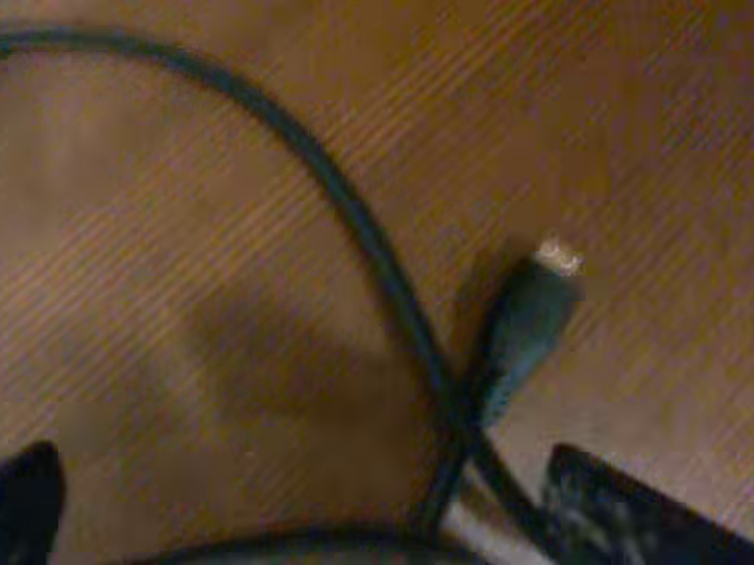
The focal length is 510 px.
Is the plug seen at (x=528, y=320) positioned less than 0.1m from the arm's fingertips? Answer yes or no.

Yes

